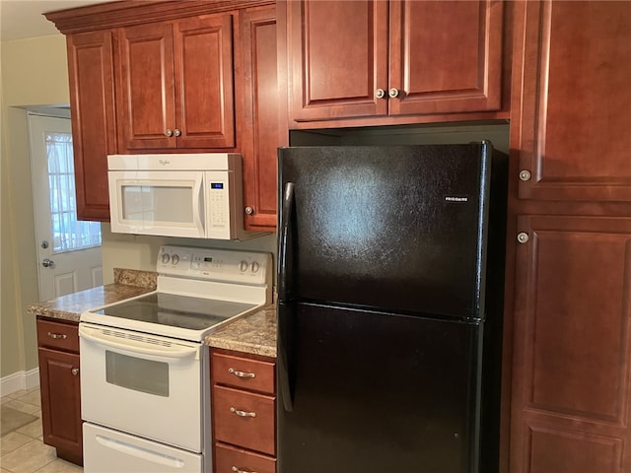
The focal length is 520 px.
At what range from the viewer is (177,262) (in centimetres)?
296

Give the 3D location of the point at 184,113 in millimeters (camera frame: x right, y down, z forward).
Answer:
(-640, -601, 2566)

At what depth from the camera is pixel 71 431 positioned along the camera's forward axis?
2.79 m

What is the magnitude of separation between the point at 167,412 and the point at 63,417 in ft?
2.84

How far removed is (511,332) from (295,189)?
865 mm

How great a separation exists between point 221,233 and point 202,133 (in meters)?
0.50

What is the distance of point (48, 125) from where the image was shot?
3.95 metres

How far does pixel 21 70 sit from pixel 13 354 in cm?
202

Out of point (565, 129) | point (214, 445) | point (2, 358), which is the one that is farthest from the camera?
point (2, 358)

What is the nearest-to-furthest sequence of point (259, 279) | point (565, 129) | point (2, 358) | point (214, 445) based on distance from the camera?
point (565, 129)
point (214, 445)
point (259, 279)
point (2, 358)

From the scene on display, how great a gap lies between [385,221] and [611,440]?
0.98 m

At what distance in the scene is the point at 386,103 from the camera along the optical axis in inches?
73.6

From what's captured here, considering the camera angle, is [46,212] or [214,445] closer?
[214,445]

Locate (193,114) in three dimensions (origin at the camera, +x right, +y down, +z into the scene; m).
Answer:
(-0.59, -0.59, 2.55)

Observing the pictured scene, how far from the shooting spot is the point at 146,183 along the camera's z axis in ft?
8.61

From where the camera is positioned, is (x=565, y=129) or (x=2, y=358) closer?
(x=565, y=129)

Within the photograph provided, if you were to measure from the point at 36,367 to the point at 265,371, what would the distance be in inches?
106

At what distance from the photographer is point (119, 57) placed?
269 centimetres

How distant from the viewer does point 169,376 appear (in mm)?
2301

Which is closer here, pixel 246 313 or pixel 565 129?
pixel 565 129

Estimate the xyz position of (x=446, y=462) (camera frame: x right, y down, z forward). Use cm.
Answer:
(42, 72, 167)

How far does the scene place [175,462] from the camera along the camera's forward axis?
2.33 meters

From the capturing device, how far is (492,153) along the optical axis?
61.1 inches
